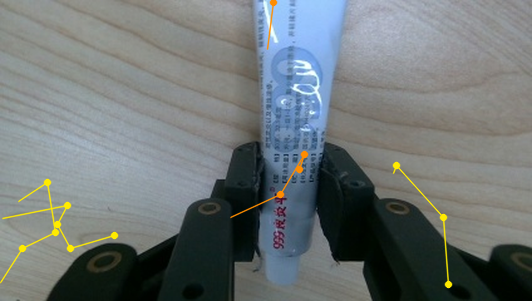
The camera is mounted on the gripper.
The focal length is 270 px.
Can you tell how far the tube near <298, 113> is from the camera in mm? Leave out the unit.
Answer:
74
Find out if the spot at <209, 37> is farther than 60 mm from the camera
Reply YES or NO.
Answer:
YES.
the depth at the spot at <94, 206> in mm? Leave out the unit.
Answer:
112
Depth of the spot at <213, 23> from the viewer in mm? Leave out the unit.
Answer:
88
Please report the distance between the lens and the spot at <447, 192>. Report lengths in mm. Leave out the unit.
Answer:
115
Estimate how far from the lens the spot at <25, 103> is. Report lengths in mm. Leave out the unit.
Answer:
96
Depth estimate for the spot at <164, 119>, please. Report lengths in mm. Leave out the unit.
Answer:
100
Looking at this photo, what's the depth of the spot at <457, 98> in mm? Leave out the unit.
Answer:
100
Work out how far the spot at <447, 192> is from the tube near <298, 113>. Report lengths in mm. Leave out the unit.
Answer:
84
